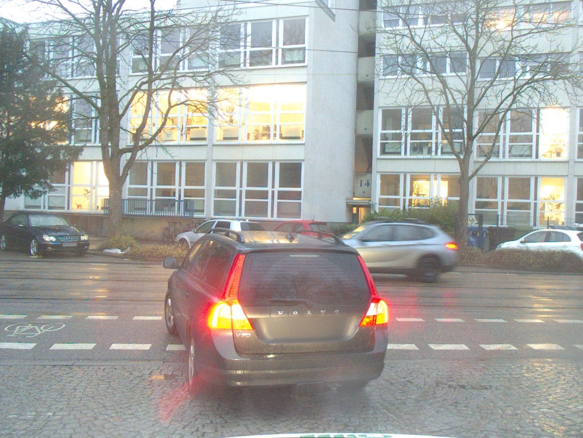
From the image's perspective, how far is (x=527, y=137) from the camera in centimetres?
3782

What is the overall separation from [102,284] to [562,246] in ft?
56.8

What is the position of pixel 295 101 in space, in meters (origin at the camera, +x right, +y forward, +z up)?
(0.22, 33.50, 6.39)

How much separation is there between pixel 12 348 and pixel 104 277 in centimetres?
699

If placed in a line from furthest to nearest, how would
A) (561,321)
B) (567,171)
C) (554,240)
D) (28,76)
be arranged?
(567,171)
(28,76)
(554,240)
(561,321)

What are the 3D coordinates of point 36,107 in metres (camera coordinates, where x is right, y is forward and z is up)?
(-11.14, 26.14, 4.64)

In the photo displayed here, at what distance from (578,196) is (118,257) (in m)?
29.0

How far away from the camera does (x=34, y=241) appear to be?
19825mm

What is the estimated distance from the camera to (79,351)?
741cm

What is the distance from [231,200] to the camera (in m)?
30.9

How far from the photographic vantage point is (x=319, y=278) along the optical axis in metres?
5.10

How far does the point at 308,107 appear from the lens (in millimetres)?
29292

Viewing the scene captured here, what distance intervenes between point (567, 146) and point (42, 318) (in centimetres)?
3097

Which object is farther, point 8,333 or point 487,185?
point 487,185

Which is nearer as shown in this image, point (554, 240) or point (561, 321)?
point (561, 321)

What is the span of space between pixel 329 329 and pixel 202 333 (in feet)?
3.51

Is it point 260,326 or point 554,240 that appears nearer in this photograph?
point 260,326

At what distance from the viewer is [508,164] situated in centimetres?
3385

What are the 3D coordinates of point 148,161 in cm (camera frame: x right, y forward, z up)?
(-788, 3291, 305)

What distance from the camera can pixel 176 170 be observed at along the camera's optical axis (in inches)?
1491

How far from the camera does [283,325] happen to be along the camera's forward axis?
479 cm

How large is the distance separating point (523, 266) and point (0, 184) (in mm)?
21129

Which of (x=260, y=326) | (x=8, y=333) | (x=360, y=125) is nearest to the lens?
(x=260, y=326)
